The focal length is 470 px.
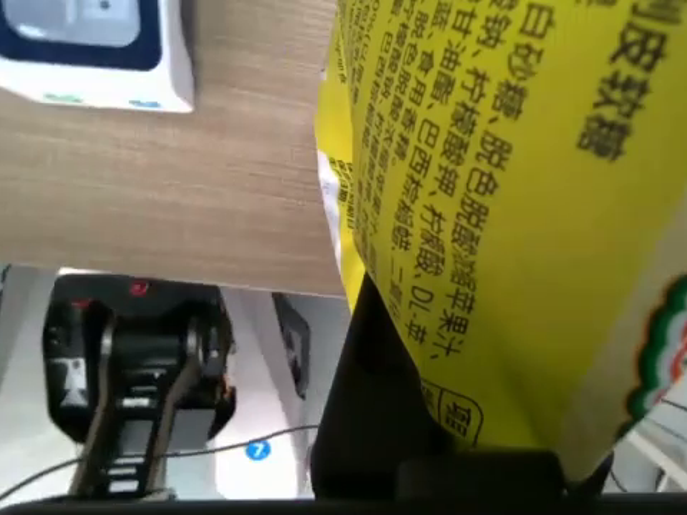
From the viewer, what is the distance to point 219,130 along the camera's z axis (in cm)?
33.8

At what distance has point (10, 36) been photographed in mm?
262

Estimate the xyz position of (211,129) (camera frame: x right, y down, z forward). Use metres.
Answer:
(-0.092, -0.090, 0.337)

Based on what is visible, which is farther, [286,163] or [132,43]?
[286,163]

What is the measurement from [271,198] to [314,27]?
0.124m

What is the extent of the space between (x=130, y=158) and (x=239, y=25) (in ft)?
0.387

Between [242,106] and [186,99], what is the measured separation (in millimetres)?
38

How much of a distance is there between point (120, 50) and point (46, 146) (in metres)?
0.104

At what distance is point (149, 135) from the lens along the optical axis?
1.095ft

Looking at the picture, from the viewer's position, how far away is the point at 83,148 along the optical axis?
331mm

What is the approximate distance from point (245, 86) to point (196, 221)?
0.101 metres

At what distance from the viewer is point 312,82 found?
0.338 meters

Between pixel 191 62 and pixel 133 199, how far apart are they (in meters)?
0.102

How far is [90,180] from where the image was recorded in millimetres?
335

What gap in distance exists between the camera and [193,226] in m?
0.347

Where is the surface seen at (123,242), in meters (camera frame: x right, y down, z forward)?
(-0.153, -0.011, 0.344)

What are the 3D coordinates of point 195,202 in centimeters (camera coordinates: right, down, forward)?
(-10.4, -3.9, 34.5)

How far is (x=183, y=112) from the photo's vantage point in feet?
1.089

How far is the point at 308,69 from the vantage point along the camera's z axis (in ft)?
1.104
